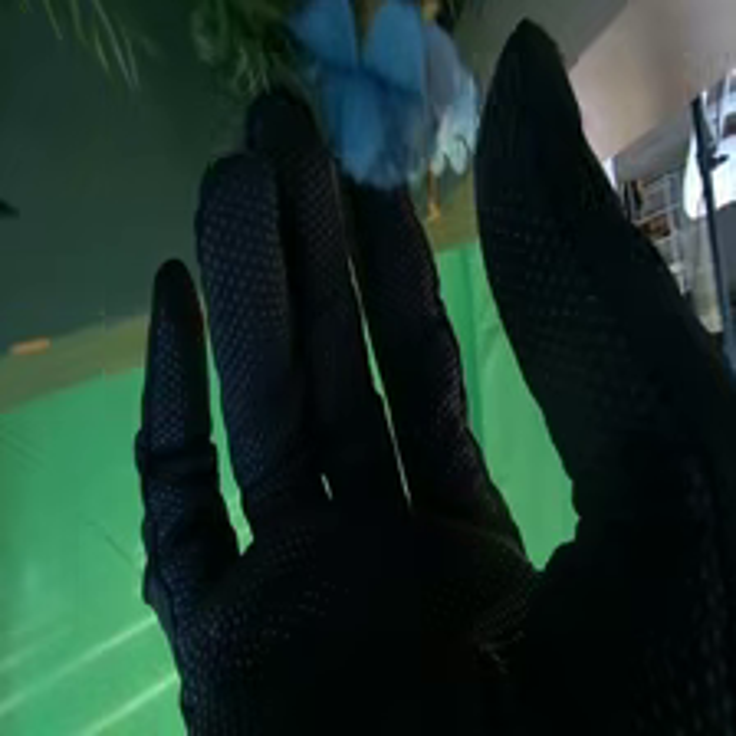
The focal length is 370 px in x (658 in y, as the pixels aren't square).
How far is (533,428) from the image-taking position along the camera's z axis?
882 millimetres

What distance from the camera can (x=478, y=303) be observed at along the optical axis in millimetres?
877

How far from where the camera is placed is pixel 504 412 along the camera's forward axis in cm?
87.9

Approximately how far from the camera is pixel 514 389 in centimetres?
88.3
